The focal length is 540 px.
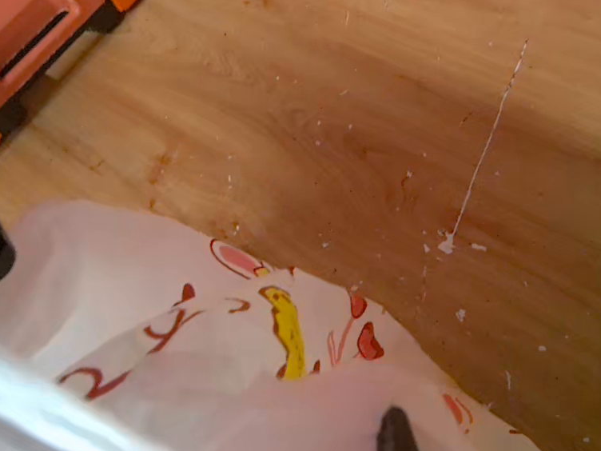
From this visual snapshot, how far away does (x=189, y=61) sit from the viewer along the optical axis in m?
0.501

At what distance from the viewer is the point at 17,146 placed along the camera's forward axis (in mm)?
523

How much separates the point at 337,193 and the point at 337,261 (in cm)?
4.8

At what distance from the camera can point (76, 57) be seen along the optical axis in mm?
552

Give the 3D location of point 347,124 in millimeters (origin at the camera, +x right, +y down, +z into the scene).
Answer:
(38, -76, 419)

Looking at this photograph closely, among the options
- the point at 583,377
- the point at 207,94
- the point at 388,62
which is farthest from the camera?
the point at 207,94

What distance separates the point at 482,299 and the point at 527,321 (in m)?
0.029

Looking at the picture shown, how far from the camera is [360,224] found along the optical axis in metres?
0.383

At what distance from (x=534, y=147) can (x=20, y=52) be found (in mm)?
459

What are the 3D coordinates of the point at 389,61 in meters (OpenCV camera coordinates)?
(0.075, -0.128, 0.428)

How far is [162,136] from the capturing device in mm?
476

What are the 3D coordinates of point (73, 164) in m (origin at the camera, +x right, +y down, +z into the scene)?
(-0.191, -0.054, 0.495)

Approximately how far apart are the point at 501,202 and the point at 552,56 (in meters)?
0.123

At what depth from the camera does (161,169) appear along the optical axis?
1.513ft

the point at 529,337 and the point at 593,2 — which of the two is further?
the point at 593,2

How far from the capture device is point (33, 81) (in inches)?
21.39

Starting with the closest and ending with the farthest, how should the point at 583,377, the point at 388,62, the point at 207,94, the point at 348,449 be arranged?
1. the point at 348,449
2. the point at 583,377
3. the point at 388,62
4. the point at 207,94

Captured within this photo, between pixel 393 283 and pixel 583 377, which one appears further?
pixel 393 283

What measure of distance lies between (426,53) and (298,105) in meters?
0.114

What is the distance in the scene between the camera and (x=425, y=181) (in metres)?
0.378

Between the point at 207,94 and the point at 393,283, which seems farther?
the point at 207,94

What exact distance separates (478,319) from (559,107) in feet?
0.516

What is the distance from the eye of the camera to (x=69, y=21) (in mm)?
520
